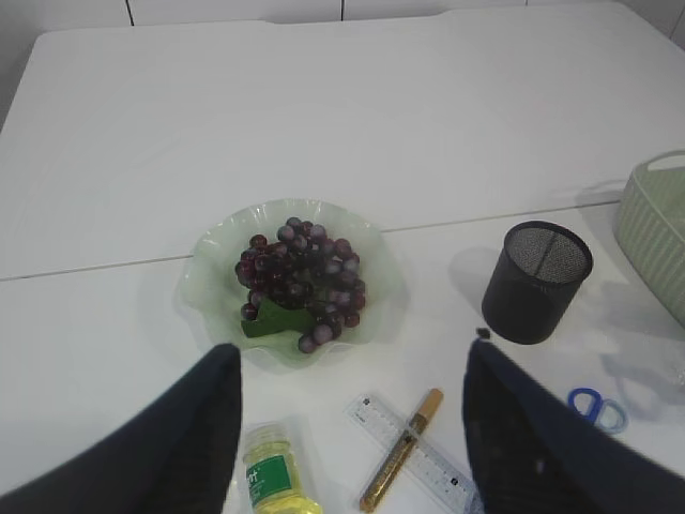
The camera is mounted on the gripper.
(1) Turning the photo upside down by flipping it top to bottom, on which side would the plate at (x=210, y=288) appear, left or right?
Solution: Left.
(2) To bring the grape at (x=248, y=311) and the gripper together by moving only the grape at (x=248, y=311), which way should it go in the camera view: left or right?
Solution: Right.
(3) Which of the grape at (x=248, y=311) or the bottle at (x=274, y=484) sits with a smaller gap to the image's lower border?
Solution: The bottle.
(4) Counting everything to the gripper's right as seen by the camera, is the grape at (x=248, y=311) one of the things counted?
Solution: No.
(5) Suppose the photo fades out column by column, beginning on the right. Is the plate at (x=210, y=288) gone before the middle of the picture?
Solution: No.
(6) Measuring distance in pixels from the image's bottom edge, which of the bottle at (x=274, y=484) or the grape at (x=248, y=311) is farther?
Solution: The grape.
